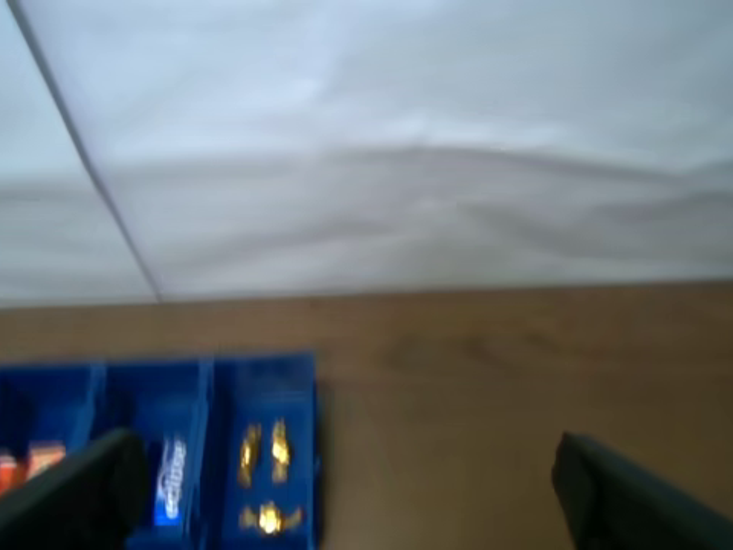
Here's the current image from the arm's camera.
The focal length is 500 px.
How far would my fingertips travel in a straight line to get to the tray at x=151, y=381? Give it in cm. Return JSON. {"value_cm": 43.1}
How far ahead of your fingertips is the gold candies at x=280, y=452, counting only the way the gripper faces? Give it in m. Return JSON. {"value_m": 0.269}
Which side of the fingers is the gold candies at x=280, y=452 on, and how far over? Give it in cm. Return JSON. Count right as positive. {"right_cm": -7.8}
